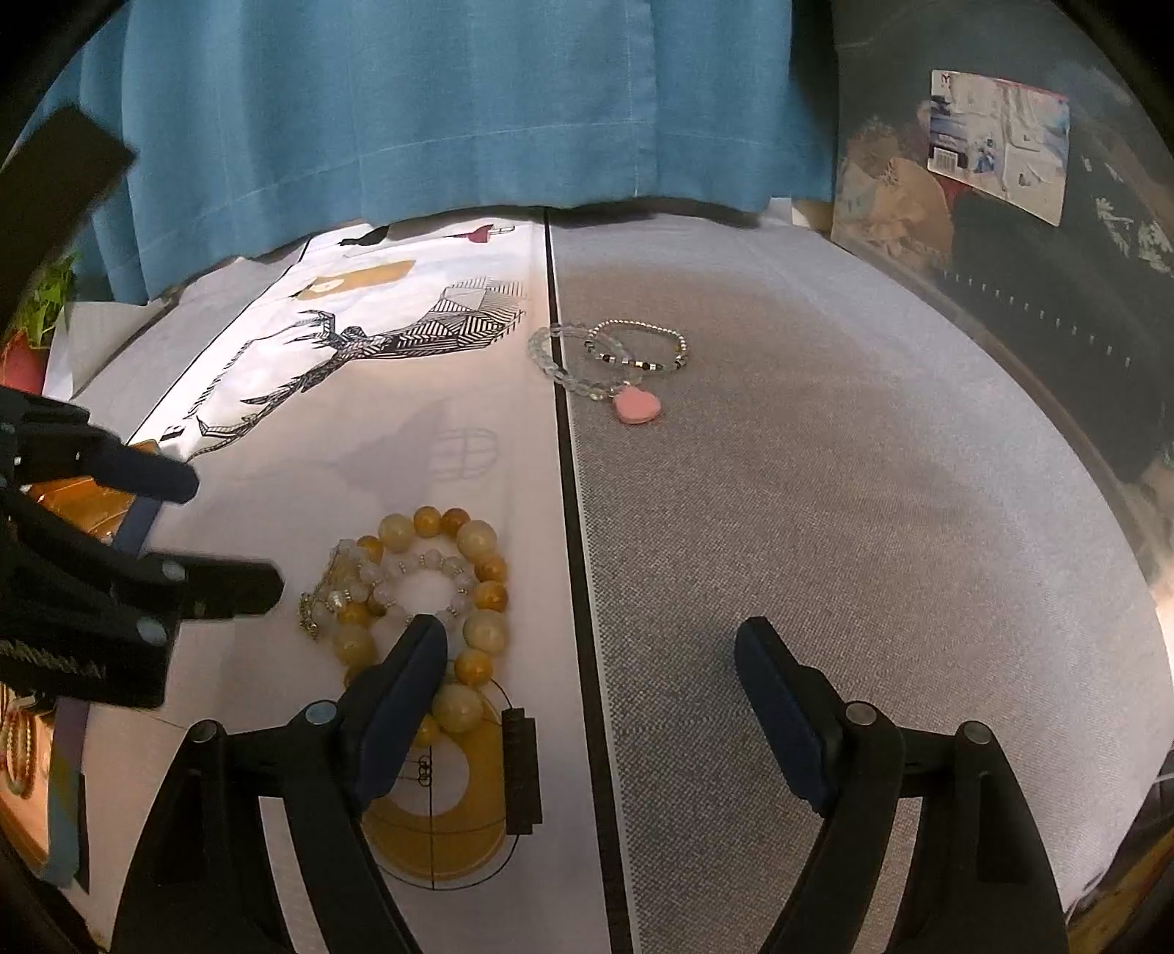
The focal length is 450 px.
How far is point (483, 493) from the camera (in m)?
0.159
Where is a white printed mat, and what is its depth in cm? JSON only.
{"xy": [412, 439], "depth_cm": 18.0}
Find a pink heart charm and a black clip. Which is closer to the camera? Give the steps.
Pink heart charm: pixel (636, 406), depth ≈ 18.7 cm
Black clip: pixel (523, 770), depth ≈ 9.7 cm
Compare the depths: 9.7 < 18.7
Closer: black clip
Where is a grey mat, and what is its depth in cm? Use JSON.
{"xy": [843, 514], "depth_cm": 15.1}
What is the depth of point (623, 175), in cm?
37.2
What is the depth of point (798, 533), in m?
0.145
